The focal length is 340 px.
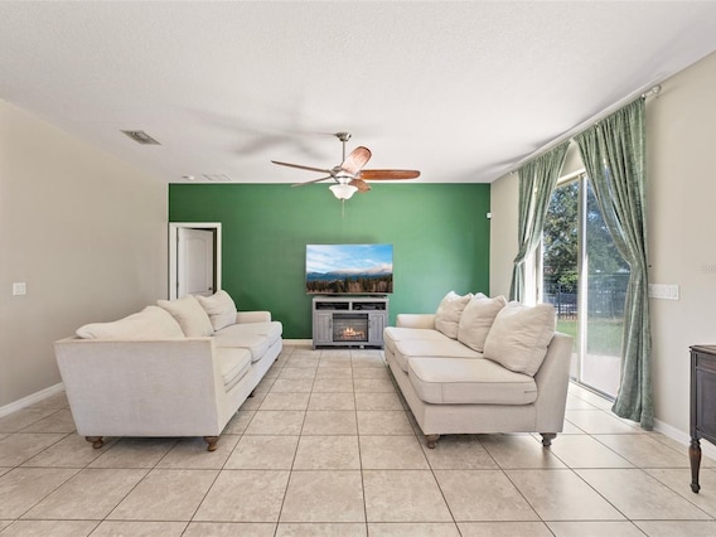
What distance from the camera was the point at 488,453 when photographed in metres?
2.40

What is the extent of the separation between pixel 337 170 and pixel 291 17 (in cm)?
145

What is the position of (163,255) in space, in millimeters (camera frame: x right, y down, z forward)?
(-3226, -218, 5463)

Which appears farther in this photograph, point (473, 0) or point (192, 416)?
point (192, 416)

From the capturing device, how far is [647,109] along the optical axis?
2.83 meters

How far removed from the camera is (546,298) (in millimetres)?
4434

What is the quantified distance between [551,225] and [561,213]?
205 millimetres

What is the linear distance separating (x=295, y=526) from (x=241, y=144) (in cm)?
355

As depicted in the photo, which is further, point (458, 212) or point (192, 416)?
point (458, 212)

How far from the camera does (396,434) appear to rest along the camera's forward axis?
262 centimetres

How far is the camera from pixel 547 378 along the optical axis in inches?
96.9

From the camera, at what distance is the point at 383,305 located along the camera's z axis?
5.32 metres

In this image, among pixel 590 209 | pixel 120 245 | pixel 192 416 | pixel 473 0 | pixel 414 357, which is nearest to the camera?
pixel 473 0

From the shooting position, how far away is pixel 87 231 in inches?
148

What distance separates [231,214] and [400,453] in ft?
15.1

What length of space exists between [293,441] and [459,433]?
1190mm

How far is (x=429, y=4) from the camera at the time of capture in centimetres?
183

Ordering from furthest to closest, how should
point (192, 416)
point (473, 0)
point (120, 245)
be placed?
point (120, 245) → point (192, 416) → point (473, 0)

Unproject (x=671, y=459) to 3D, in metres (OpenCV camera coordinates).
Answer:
(2.05, 1.25, 2.33)

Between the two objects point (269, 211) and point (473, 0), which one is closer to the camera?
point (473, 0)

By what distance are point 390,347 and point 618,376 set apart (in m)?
2.16

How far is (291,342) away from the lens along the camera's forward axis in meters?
5.64

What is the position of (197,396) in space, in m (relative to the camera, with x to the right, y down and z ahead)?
(-1.10, 0.87, 2.26)
